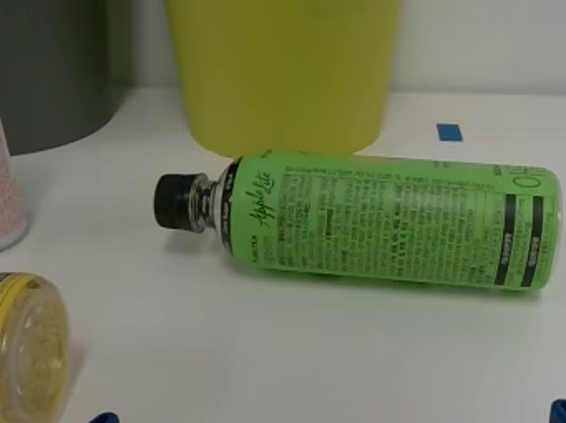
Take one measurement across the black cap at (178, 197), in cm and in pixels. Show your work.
Physical span ≈ 2.8 cm
Edges: (178, 176), (178, 229)
Apparent span = 229 − 176 = 53 px
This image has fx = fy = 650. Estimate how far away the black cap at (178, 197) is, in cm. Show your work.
Depth = focal length × physical span / apparent span = 650 × 2.8 / 53 = 34.3 cm
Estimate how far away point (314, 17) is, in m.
0.42
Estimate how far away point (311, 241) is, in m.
0.32
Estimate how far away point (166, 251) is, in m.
0.37
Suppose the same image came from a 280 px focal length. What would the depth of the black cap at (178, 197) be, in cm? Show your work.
Depth = focal length × physical span / apparent span = 280 × 2.8 / 53 = 14.8 cm
